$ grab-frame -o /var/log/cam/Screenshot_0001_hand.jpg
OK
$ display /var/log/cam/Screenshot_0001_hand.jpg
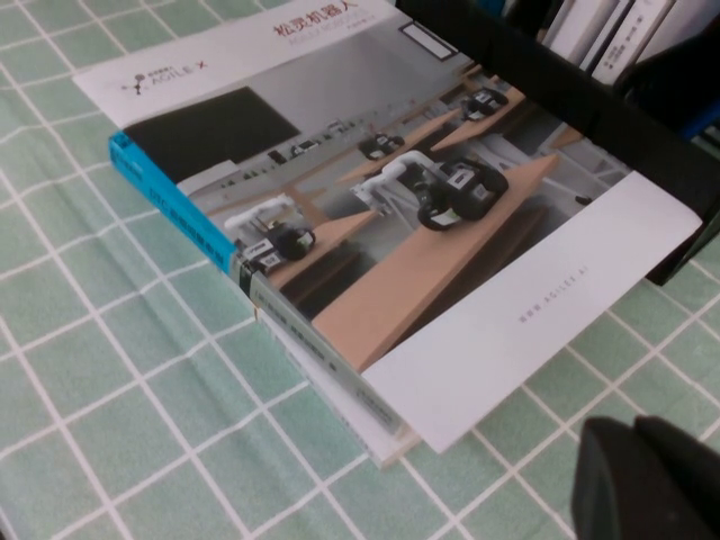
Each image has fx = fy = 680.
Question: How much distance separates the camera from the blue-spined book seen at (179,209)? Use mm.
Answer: ~318 millimetres

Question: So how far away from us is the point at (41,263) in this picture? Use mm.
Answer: ~340 millimetres

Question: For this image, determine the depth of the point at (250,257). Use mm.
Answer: ~297 millimetres

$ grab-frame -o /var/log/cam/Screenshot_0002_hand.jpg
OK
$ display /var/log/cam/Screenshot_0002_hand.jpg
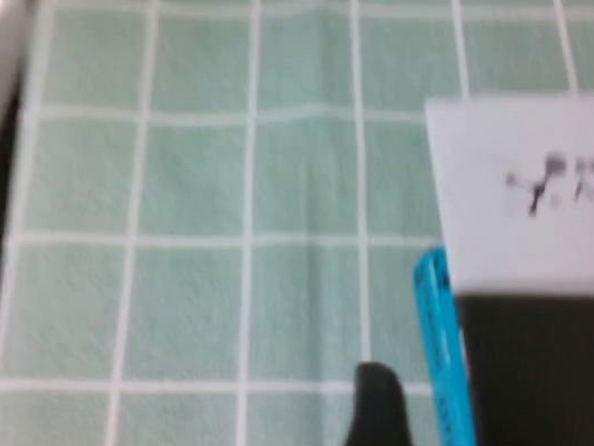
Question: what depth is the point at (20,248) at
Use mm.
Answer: ~219 millimetres

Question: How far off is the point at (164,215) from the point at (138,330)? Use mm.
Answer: ~39 millimetres

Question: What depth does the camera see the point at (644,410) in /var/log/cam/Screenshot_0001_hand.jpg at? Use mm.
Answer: ~332 millimetres

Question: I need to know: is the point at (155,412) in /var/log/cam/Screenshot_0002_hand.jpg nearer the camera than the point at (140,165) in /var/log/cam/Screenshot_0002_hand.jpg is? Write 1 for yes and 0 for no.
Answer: 1

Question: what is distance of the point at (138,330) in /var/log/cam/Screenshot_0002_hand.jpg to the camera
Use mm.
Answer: ~209 millimetres

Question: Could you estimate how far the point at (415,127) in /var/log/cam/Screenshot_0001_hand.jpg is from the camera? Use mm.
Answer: ~360 millimetres

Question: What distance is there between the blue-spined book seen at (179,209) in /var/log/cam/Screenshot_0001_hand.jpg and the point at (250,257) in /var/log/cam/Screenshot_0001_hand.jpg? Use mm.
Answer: ~47 millimetres

